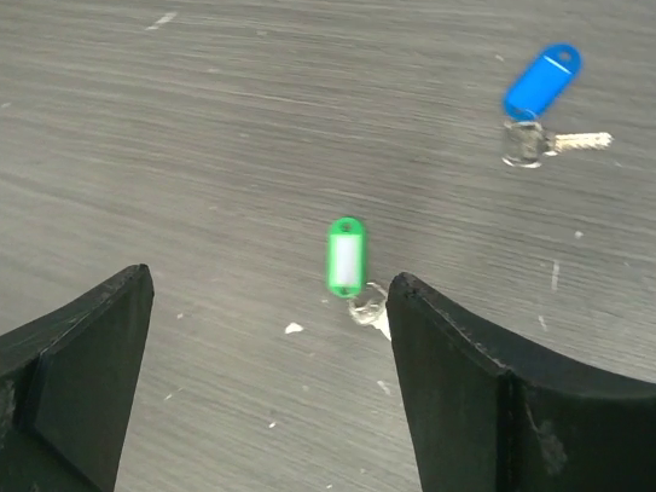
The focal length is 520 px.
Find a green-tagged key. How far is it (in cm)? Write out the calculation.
Location: (346, 238)
Edge pixels: (344, 298), (349, 218)
Apparent size = √((349 − 344)² + (298 − 218)²) = 80 px
Physical size ≈ 4.8 cm
Depth = focal length × physical size ÷ apparent size = 520 × 4.8 ÷ 80 = 31.2 cm
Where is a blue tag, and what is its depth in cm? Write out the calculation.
Location: (556, 68)
Edge pixels: (511, 117), (573, 47)
Apparent size = √((573 − 511)² + (117 − 47)²) = 94 px
Physical size ≈ 4.9 cm
Depth = focal length × physical size ÷ apparent size = 520 × 4.9 ÷ 94 = 27.1 cm
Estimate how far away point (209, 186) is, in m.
0.359
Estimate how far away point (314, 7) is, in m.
0.341
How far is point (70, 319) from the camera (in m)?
0.104
